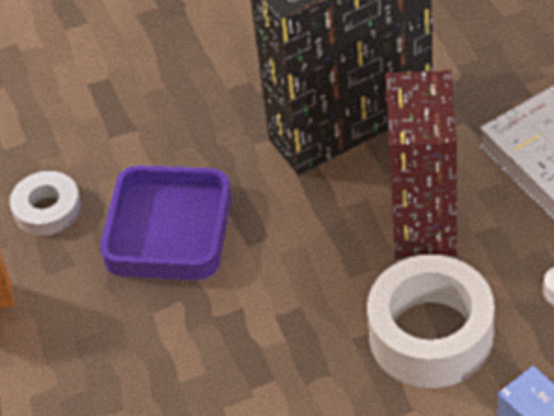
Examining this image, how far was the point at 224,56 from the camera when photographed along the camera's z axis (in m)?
1.76

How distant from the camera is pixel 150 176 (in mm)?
1638

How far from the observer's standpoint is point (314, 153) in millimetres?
1630

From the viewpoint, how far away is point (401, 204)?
4.918ft

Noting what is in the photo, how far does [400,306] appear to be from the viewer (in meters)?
1.51

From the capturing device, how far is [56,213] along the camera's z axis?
161.3cm

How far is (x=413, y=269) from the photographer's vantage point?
1.50 meters

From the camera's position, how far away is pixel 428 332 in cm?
150.8
